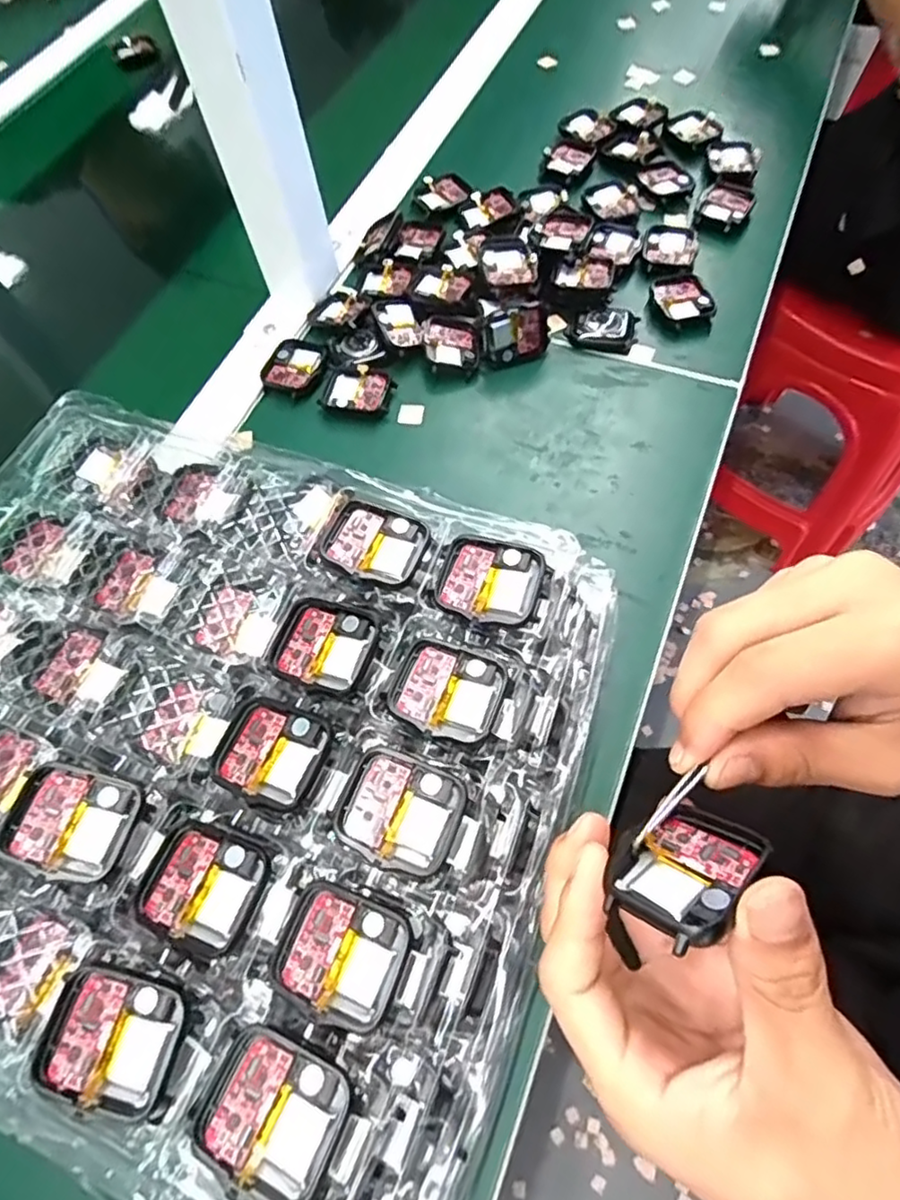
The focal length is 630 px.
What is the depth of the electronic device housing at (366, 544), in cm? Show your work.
Edge pixels: (328, 530), (419, 562)
Actual size ≈ 4.3 cm
Apparent size = √((419 − 328)² + (562 − 530)²) = 96 px
Distance from the camera = focal length × actual size / apparent size = 630 × 4.3 / 96 = 28.2 cm
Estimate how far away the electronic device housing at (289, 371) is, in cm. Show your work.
Edge pixels: (267, 361), (321, 375)
Actual size ≈ 3.8 cm
Apparent size = √((321 − 267)² + (375 − 361)²) = 56 px
Distance from the camera = focal length × actual size / apparent size = 630 × 3.8 / 56 = 42.8 cm
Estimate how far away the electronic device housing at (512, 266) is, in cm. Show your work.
Edge pixels: (478, 263), (538, 263)
Actual size ≈ 4.2 cm
Apparent size = 538 − 478 = 60 px
Distance from the camera = focal length × actual size / apparent size = 630 × 4.2 / 60 = 44.1 cm
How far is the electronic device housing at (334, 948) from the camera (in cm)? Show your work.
Edge pixels: (376, 903), (325, 1018)
Actual size ≈ 4.3 cm
Apparent size = √((376 − 325)² + (1018 − 903)²) = 126 px
Distance from the camera = focal length × actual size / apparent size = 630 × 4.3 / 126 = 21.5 cm
